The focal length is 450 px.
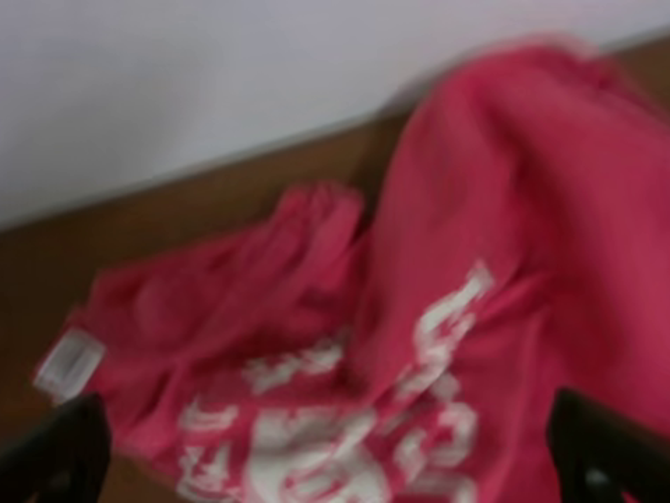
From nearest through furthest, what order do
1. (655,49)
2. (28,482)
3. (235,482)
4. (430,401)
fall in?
1. (28,482)
2. (235,482)
3. (430,401)
4. (655,49)

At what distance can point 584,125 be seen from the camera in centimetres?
23.7

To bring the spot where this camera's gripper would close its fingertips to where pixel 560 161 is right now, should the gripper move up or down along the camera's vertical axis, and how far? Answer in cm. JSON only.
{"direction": "up", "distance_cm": 8.2}

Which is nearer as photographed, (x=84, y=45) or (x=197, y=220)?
(x=84, y=45)

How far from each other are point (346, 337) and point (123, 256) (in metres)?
0.187

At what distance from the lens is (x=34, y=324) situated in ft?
1.069

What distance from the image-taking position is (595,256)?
0.232m

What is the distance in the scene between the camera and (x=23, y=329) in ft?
1.071

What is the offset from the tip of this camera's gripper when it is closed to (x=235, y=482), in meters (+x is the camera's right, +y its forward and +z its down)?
(-0.047, 0.123, 0.078)

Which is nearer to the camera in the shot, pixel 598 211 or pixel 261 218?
pixel 598 211

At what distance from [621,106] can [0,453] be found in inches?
12.65

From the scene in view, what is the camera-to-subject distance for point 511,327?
0.822 feet

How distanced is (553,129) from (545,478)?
179mm

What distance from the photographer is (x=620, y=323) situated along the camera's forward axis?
225 millimetres

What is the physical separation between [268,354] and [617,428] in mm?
206

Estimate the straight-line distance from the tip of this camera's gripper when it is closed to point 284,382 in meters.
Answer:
0.145

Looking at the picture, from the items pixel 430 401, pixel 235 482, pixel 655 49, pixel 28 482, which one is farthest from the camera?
pixel 655 49

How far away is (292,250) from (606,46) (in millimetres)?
254

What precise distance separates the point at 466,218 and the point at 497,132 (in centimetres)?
6.2

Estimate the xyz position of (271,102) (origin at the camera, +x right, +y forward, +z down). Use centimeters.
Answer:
(-4.2, 29.9, -9.8)

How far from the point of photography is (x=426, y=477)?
22.5 cm

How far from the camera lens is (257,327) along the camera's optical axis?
0.889 ft

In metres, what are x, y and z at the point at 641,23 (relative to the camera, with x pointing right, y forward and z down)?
(0.201, 0.297, -0.150)

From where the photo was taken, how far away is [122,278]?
0.317 m

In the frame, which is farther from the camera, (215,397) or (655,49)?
(655,49)

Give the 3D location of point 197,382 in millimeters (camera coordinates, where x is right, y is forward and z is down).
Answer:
(-77, 251, 73)

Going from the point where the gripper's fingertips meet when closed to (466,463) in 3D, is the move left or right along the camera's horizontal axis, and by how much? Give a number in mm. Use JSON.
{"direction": "right", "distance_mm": 68}
